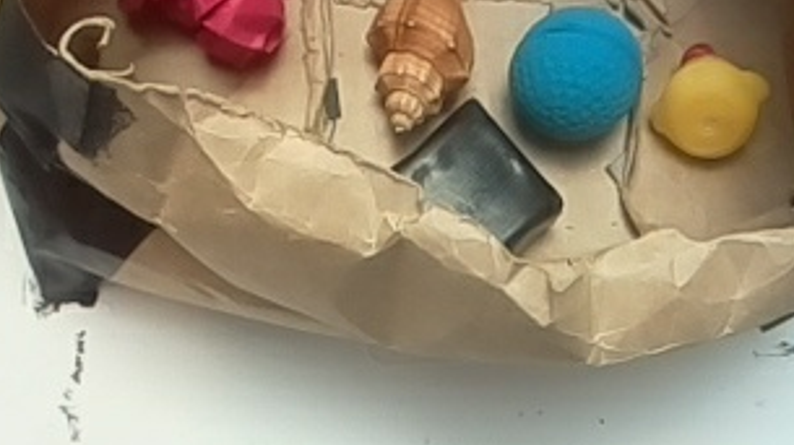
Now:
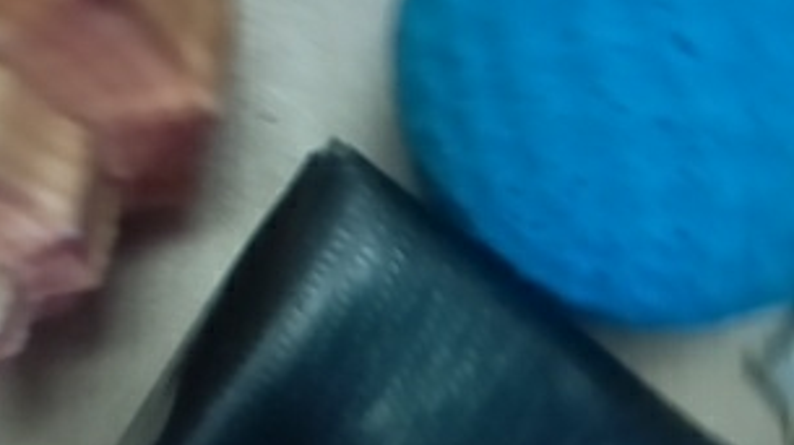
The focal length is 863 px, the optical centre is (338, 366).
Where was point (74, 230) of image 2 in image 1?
[438, 97]
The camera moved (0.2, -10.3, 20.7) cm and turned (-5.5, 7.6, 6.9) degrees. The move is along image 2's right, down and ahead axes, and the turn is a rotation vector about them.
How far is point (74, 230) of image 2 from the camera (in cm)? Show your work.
In image 1: (438, 97)
Lens distortion: small
Corrected for the turn = (438, 97) rotated by (5.5, -7.6, -6.9) degrees = (286, 1)
Parallax in y = 1 − 230 = -229 px
Pixels from centre = 1 − 366 = -365 px
Depth = (focal length × move down − pixels from centre × move ahead) / parallax = (863 × (-10.3) − (-365) × 20.7) / (-229) = (-8888.9 − (-7555.5)) / (-229) = -1333.4 / (-229) = 5.8 cm
